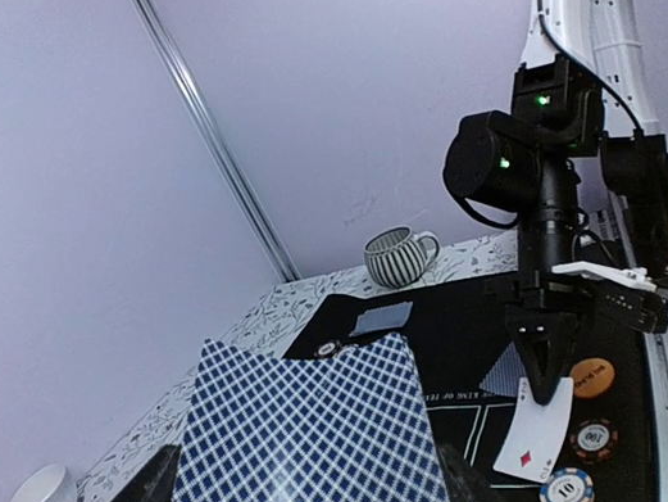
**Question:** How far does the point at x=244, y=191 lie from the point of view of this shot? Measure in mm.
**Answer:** ~999 millimeters.

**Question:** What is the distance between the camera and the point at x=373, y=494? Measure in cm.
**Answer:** ~8.0 centimeters.

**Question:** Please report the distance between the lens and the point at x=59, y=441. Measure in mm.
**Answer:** ~558 millimeters.

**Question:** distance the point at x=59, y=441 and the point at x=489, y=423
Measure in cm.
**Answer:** ~62.7 centimeters.

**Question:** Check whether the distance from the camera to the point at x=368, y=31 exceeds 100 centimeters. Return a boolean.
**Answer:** False

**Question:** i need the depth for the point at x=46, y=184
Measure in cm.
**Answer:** ~63.5 centimeters.

